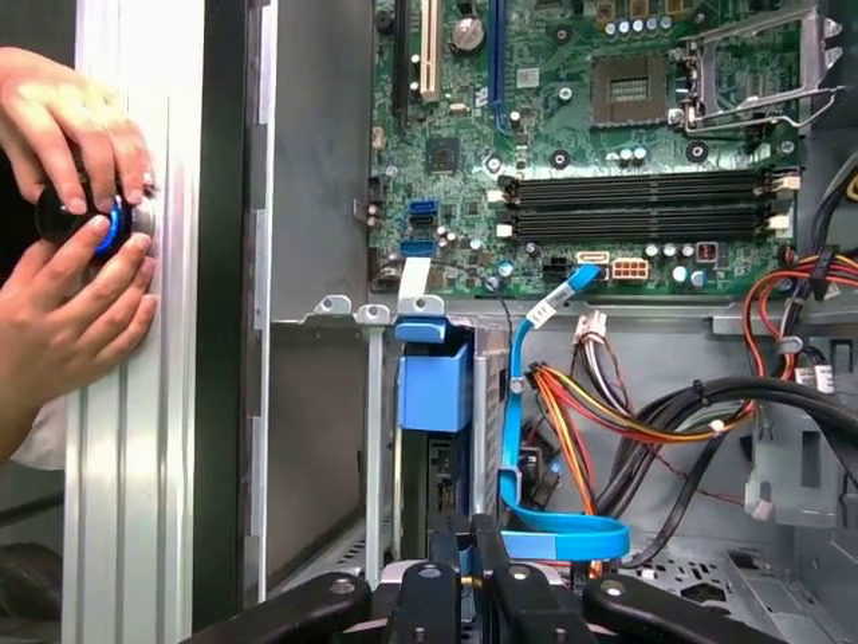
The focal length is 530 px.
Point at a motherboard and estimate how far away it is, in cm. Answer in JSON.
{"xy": [555, 134], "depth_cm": 31.5}
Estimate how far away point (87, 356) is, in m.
0.395
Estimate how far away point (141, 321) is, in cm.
40.4
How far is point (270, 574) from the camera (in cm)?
22.0
